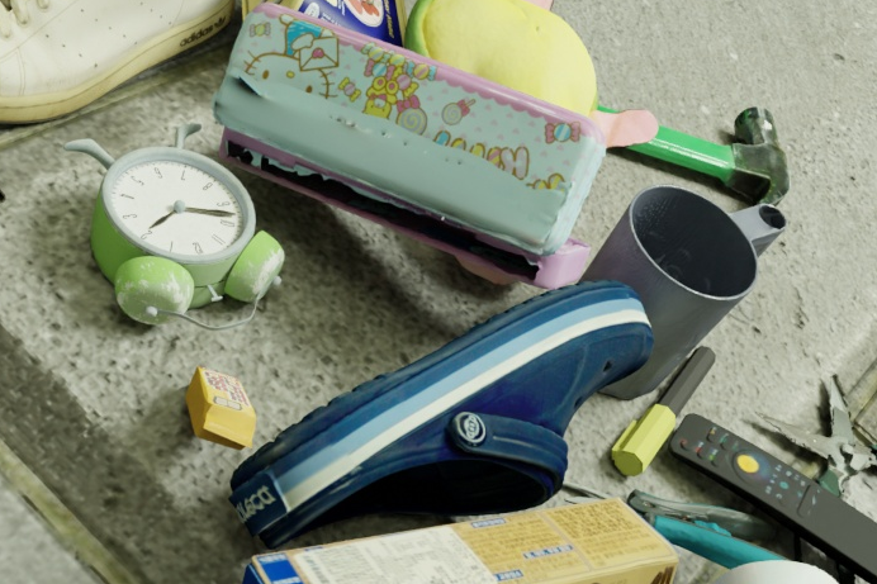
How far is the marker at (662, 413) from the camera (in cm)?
70.7
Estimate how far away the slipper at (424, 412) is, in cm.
58.1
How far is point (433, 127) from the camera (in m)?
0.582
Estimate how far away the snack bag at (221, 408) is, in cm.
54.7
